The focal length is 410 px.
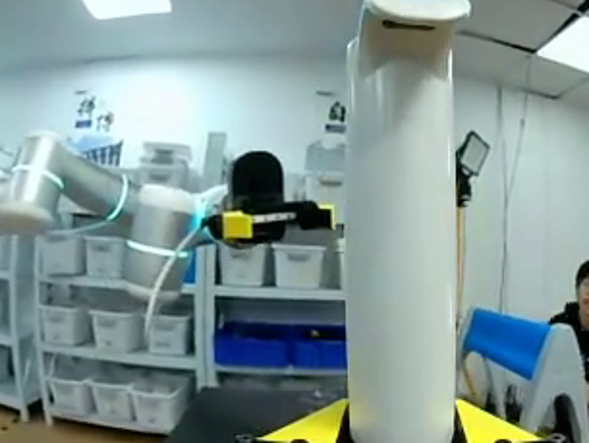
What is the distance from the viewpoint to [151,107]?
2.871 metres

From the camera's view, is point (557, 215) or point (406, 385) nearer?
point (406, 385)

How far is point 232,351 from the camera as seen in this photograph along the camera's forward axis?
6.930 ft

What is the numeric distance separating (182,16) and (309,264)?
6.117 ft

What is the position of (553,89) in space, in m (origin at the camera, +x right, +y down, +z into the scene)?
(2.067, -1.165, 2.774)

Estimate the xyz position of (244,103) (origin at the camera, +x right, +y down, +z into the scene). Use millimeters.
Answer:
(-391, -842, 2867)

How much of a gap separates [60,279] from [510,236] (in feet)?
10.222

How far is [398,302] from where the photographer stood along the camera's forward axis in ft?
0.259

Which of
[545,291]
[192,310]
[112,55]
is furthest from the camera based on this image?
[112,55]

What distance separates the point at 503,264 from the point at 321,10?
219.8 centimetres

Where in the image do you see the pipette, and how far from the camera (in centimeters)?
(400,250), 7.9 centimeters

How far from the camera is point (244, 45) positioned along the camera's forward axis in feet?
9.337

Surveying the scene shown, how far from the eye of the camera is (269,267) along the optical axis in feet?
7.711

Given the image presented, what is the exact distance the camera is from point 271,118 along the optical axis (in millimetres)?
2852

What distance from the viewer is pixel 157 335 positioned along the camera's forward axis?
7.293 feet

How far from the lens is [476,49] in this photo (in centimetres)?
249.6

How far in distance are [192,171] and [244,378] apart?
132.2 cm

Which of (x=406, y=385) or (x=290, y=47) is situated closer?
(x=406, y=385)
